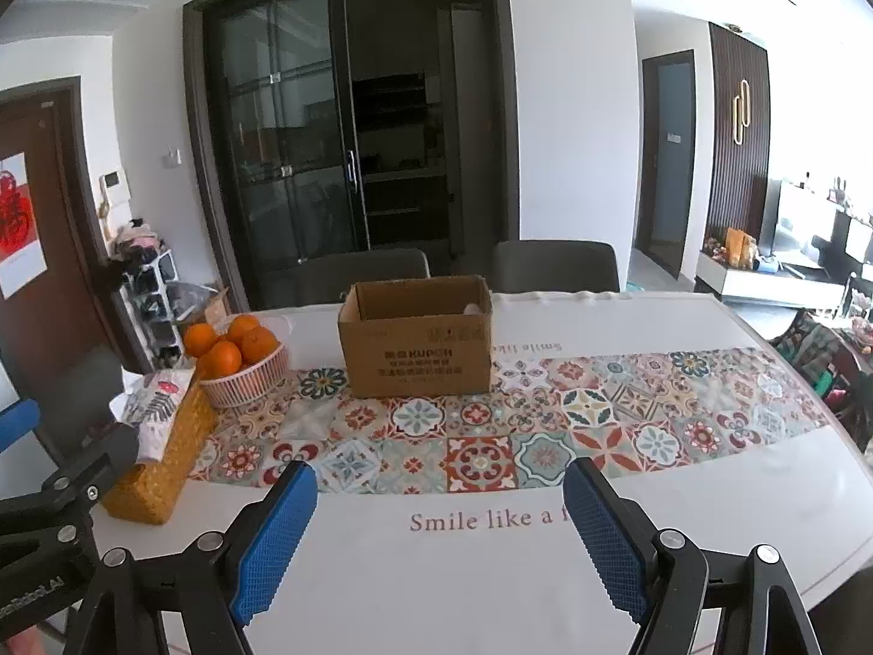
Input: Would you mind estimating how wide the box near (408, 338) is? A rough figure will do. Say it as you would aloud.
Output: twenty-three centimetres
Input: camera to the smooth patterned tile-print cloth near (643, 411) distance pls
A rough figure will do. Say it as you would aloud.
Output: fifty-five centimetres
